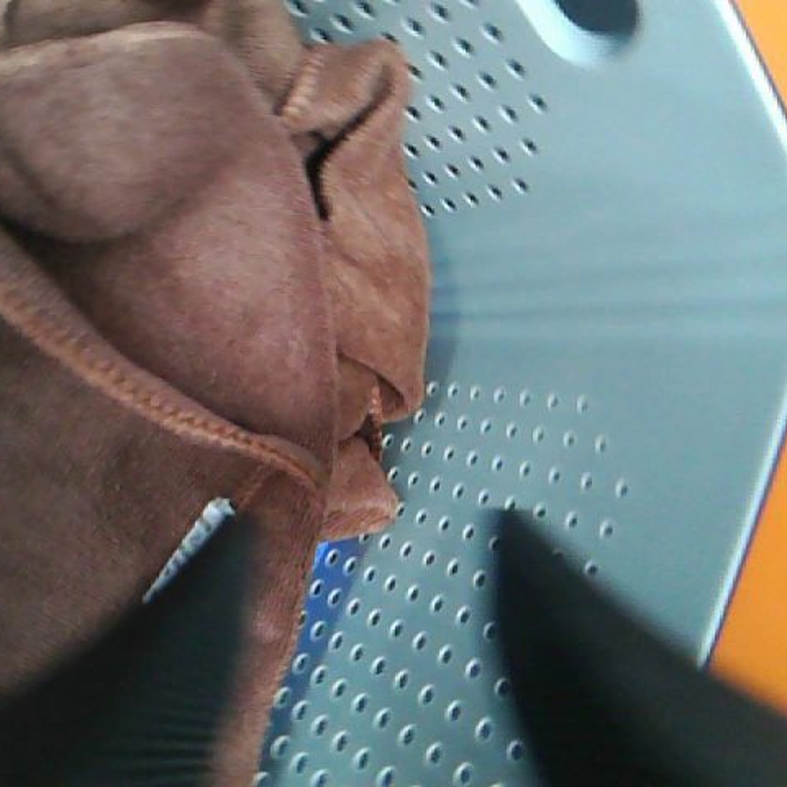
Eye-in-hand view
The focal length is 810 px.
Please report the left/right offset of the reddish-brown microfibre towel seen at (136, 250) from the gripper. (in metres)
Left: 0.054 m
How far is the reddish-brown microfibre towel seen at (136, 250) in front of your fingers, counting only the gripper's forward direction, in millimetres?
93 mm
